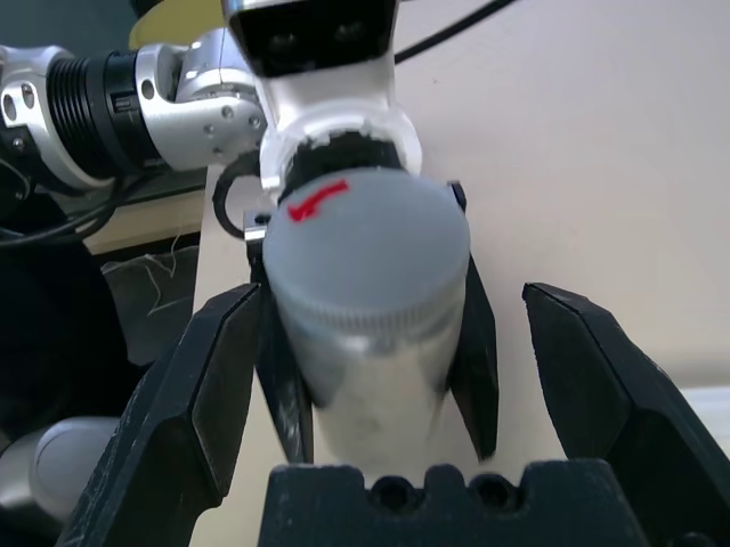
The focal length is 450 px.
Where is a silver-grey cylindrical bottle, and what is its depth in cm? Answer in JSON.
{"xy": [366, 245], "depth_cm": 11.3}
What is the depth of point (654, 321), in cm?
27.2
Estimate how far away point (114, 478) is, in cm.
6.7
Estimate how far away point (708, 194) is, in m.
0.337
